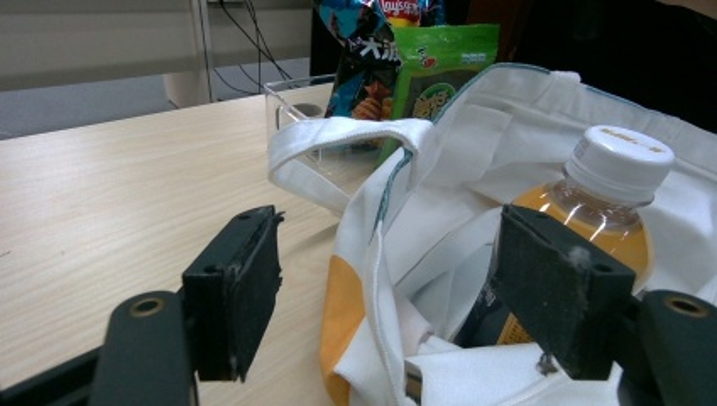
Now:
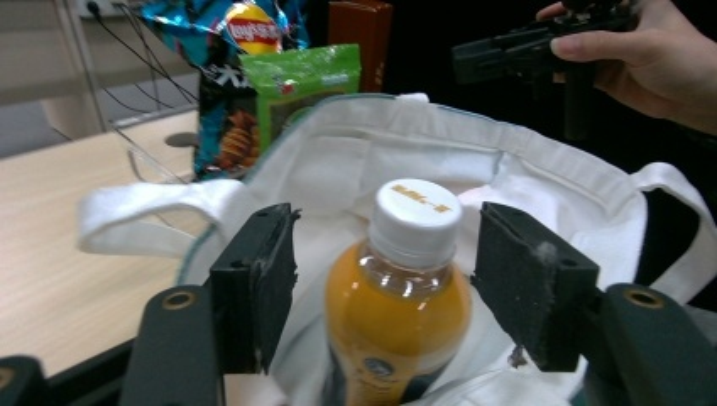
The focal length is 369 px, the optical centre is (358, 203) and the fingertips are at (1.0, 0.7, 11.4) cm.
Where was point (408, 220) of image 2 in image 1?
[624, 154]
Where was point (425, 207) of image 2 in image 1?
[638, 146]
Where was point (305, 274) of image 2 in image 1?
[426, 237]
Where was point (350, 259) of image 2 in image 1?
[533, 193]
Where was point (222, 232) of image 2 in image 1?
[416, 163]
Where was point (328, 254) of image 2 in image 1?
[449, 223]
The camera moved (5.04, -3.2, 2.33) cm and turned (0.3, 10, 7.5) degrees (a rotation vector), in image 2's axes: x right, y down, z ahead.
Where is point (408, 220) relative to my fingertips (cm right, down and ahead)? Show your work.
Same point in image 1: (624, 154)
Lens distortion: small
Without the rotation = (624, 154) rotated by (-0.3, -10, -7.5) degrees = (529, 134)
Shift in x = 529 − 408 = 121 px
Pixels from centre = 529 − 358 = 171 px
Depth = (focal length × move right − pixels from centre × move ahead) / shift = (369 × 5.04 − 171 × 2.33) / 121 = (1859.76 − 398.43) / 121 = 1461.33 / 121 = 12.1 cm
Right of the camera = (x − centre x) × depth / focal length = (408 − 358) × 12.1 / 369 = 1.6 cm
Down from the camera = (y − centre y) × depth / focal length = (220 − 203) × 12.1 / 369 = 0.6 cm
From the fingertips = (right, down, depth) − fingertips = (1.6, 0.6, 12.1) − (1.0, 0.7, 11.4) = (0.6, -0.1, 0.7) cm
Between the fingers? maybe
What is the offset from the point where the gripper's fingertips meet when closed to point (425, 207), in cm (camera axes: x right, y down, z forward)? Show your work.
Same point in image 1: (638, 146)
Lens distortion: small
Without the rotation = (638, 146) rotated by (-0.3, -10, -7.5) degrees = (539, 125)
Shift in x = 539 − 425 = 114 px
Pixels from centre = 539 − 358 = 181 px
Depth = (focal length × move right − pixels from centre × move ahead) / shift = (369 × 5.04 − 181 × 2.33) / 114 = (1859.76 − 421.73) / 114 = 1438.03 / 114 = 12.6 cm
Right of the camera = (x − centre x) × depth / focal length = (425 − 358) × 12.6 / 369 = 2.3 cm
Down from the camera = (y − centre y) × depth / focal length = (207 − 203) × 12.6 / 369 = 0.1 cm
From the fingertips = (right, down, depth) − fingertips = (2.3, 0.1, 12.6) − (1.0, 0.7, 11.4) = (1.3, -0.6, 1.2) cm
Between the fingers? maybe
